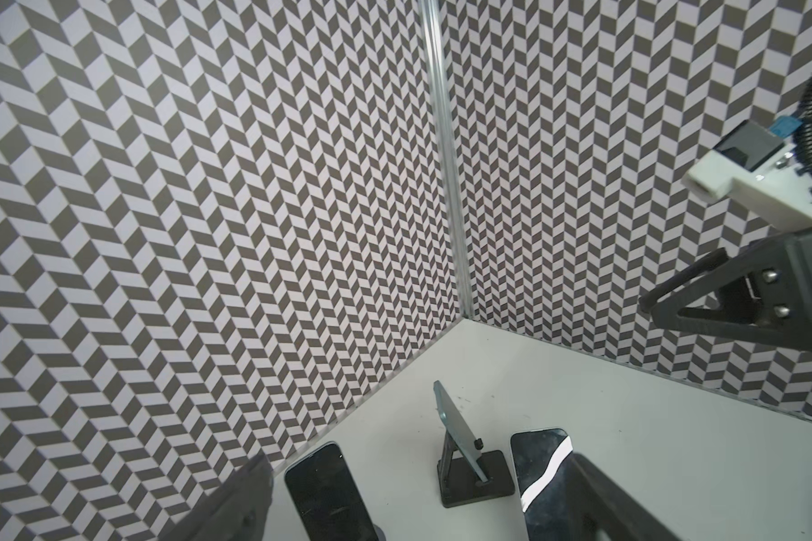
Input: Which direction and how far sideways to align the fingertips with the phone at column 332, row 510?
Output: Left by 9.8 centimetres.
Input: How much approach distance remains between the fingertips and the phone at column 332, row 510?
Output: 16.7 centimetres.
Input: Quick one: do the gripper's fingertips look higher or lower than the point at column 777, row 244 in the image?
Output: Lower.
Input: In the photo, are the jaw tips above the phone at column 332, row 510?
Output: Yes.
